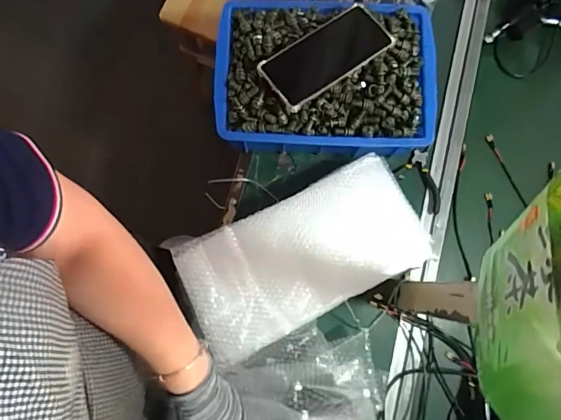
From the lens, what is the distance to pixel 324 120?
1.906ft

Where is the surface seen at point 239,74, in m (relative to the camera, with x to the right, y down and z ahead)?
(-0.056, -0.181, 0.585)

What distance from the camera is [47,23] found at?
5.266ft

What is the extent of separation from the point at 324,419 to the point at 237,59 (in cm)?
46.9

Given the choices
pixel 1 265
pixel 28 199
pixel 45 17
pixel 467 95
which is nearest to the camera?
pixel 1 265

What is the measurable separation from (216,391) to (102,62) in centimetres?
158.0

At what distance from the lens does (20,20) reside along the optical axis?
157.1 centimetres

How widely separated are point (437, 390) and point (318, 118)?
0.412 m

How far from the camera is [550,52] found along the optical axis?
0.700 m

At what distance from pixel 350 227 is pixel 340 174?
2.97 inches

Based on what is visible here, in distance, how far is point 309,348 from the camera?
23.20 inches

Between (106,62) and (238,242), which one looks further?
(106,62)

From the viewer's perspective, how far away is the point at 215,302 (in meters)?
0.537

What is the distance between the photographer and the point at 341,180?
1.904ft

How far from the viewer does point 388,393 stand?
0.613 m

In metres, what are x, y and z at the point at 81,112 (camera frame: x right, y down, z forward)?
(-0.803, -0.392, 1.764)

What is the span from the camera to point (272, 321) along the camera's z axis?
1.759 feet

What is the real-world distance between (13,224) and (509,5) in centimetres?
77.6

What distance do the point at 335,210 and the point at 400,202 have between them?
86mm

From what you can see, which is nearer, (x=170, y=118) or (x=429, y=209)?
(x=429, y=209)

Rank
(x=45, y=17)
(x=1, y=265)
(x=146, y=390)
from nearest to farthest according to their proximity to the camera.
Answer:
1. (x=1, y=265)
2. (x=146, y=390)
3. (x=45, y=17)

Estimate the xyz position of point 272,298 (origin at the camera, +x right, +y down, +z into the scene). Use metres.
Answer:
(-0.009, 0.110, 0.544)

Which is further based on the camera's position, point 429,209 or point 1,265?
point 429,209
